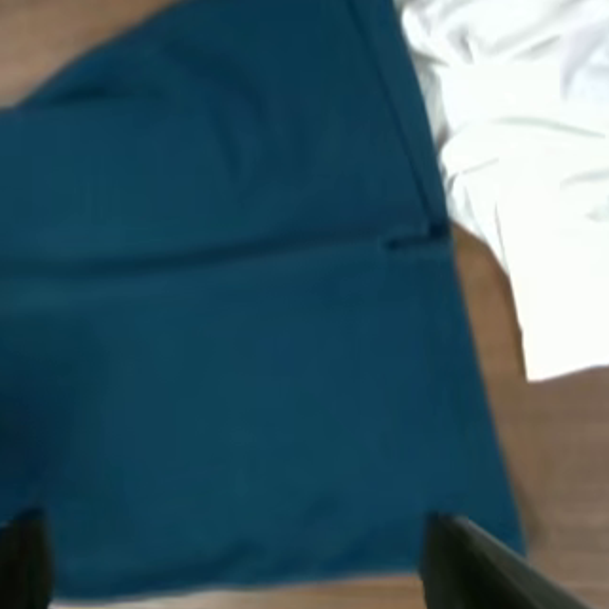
Question: The dark garment near [80, 306], left or right of the fingertips, and how much (cm)? Reply in plain English.
Answer: The side-to-side move that centers the gripper on the dark garment near [80, 306] is 10.8 cm left.

Question: How far past the fingertips, in the pointing direction, is the dark garment near [80, 306] (cm)? Reply in plain English.
Answer: The gripper's remaining advance to be level with the dark garment near [80, 306] is 27.9 cm.

